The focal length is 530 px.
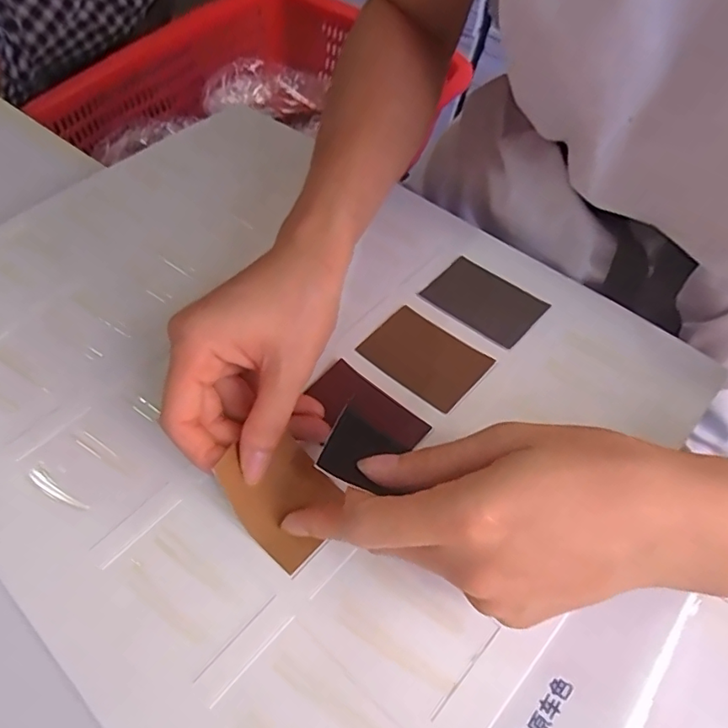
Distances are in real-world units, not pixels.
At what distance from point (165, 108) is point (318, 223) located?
0.587 m

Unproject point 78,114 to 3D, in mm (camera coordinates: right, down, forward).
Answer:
(-345, -299, 636)

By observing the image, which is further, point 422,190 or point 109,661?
point 422,190

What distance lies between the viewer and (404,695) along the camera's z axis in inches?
8.57

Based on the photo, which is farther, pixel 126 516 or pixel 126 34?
pixel 126 34

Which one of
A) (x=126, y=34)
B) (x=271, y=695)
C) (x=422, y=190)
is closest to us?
(x=271, y=695)

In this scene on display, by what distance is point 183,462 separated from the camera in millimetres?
274

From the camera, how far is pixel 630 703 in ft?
0.733

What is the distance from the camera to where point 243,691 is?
0.699 ft

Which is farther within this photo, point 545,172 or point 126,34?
point 126,34

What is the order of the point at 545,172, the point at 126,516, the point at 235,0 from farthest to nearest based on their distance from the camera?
the point at 235,0
the point at 545,172
the point at 126,516

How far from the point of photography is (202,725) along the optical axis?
8.07 inches

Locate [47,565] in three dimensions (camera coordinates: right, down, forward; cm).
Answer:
(-15.7, 10.0, 24.4)

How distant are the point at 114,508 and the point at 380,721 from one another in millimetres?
162

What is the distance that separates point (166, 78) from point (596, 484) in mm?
750

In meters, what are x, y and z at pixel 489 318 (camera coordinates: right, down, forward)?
(0.077, -0.027, 0.342)

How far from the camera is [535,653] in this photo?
0.747 ft

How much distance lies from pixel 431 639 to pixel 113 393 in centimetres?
21.9

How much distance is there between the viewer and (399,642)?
0.230m

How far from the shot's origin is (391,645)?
23.0 cm

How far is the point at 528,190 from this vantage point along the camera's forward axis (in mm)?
371

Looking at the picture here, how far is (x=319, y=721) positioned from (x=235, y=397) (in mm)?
153

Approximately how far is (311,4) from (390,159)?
0.625m
